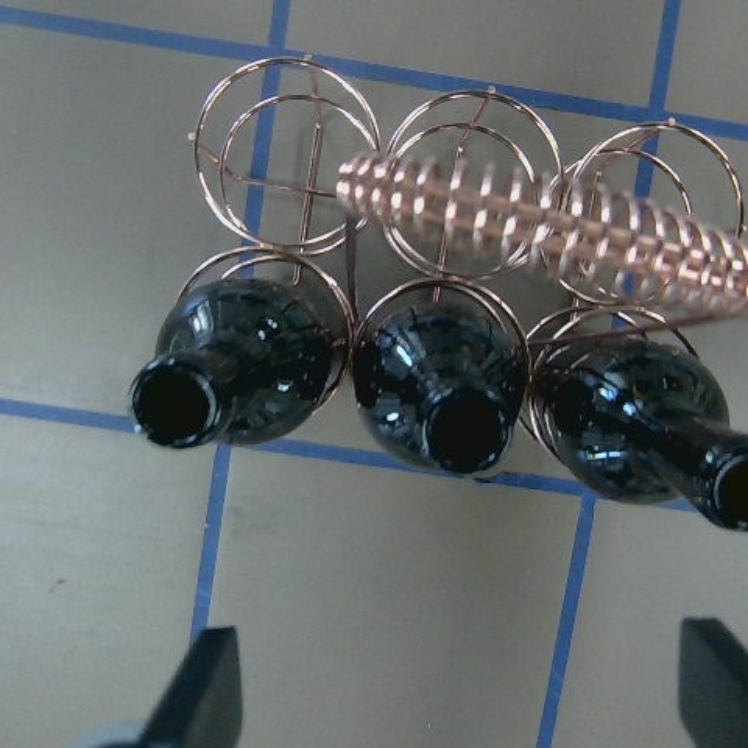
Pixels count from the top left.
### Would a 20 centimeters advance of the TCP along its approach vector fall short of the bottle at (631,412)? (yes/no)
No

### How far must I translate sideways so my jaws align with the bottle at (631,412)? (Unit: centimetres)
Right 7.8 centimeters

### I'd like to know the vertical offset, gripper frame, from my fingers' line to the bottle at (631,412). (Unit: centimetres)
Up 3.2 centimeters

